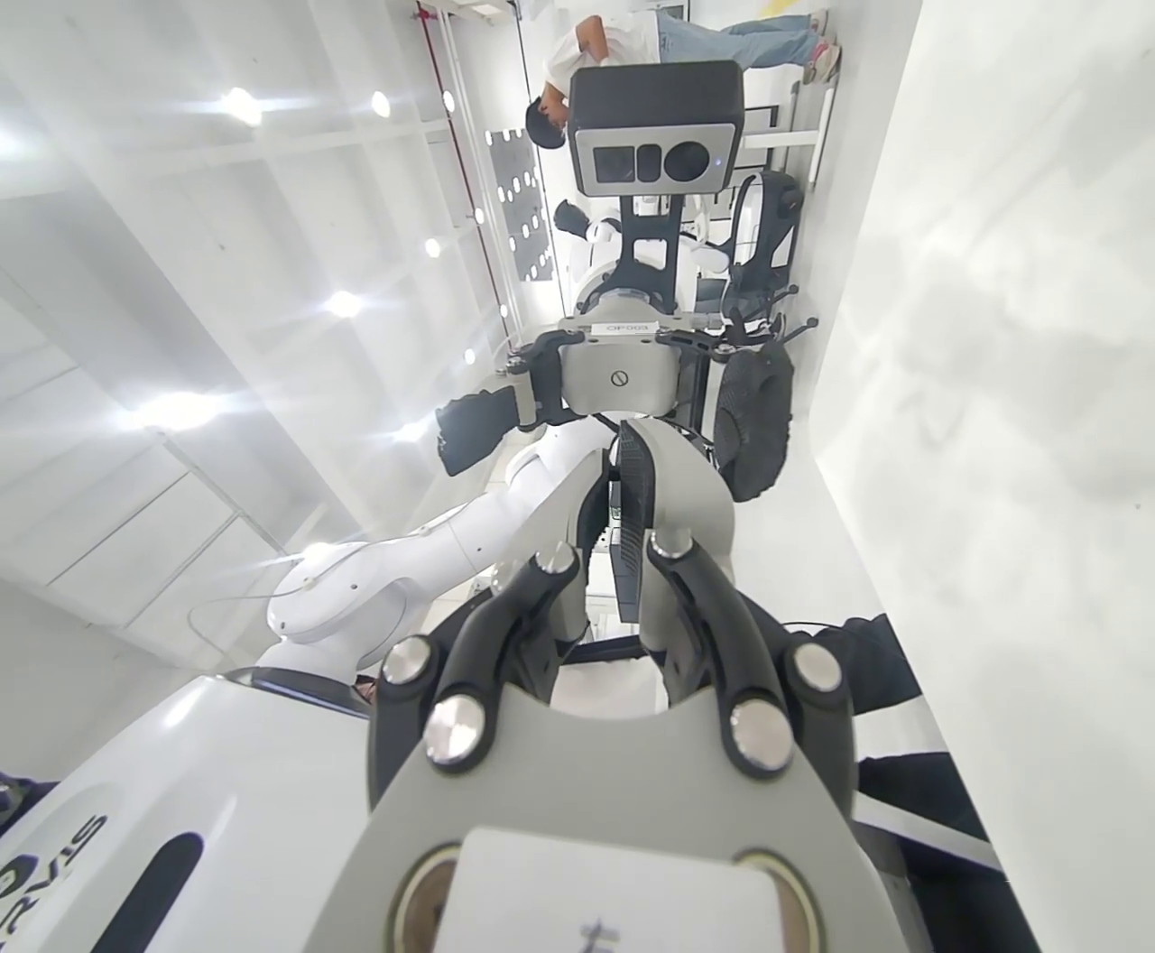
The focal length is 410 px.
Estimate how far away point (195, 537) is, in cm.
319.1
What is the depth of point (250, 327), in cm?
316.2
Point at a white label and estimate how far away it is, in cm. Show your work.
Pixel: (523, 892)
Edge pixels: (450, 890), (775, 890)
Span in the image = 775 − 450 = 325 px
Actual span ≈ 3.6 cm
Depth = focal length × actual span / span in the image = 410 × 3.6 / 325 = 4.5 cm
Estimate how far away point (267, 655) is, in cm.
40.9
